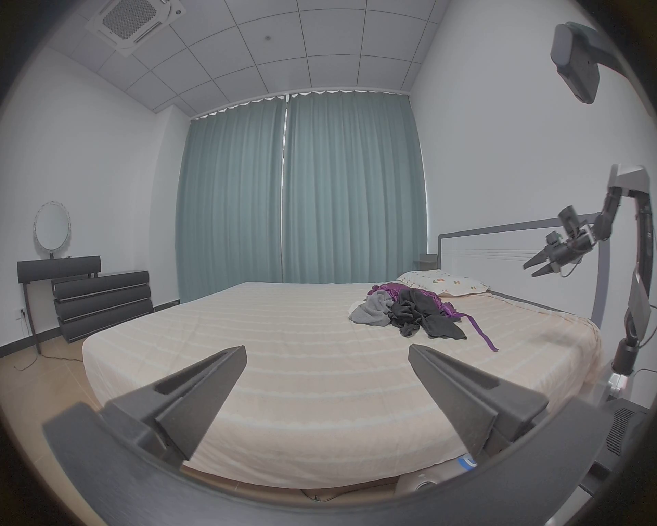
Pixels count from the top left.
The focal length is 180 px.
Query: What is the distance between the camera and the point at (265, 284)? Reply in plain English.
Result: 1.64 m from the camera.
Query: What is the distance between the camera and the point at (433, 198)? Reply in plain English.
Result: 1.71 m from the camera.
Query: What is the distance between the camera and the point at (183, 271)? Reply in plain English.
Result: 2.09 m from the camera.
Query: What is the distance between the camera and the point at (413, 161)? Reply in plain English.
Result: 1.86 m from the camera.
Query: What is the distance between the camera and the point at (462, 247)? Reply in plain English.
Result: 1.26 m from the camera.
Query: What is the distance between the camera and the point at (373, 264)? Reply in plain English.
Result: 1.97 m from the camera.
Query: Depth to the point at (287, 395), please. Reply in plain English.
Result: Estimated at 0.32 m.
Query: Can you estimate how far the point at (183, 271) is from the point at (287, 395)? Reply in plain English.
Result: About 2.64 m, straight-line.
